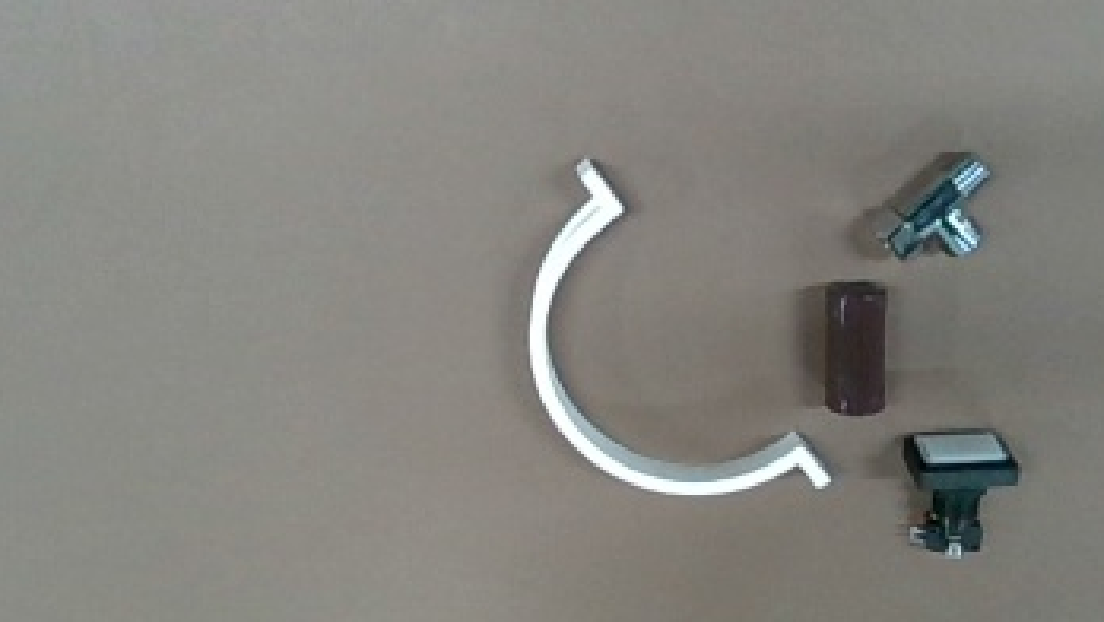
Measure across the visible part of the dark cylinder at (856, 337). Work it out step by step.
True size ≈ 6.4 cm
Edges: (856, 284), (856, 414)
Size in pixels = 414 − 284 = 130 px
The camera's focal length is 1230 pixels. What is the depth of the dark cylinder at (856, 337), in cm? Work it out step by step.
Distance from the camera = focal length × true size ÷ size in pixels = 1230 × 6.4 ÷ 130 = 60.6 cm
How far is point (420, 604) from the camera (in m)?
0.648
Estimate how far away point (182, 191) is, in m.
0.592
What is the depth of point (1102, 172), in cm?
59.7
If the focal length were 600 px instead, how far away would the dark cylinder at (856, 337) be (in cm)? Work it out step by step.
Distance from the camera = focal length × true size ÷ size in pixels = 600 × 6.4 ÷ 130 = 29.5 cm
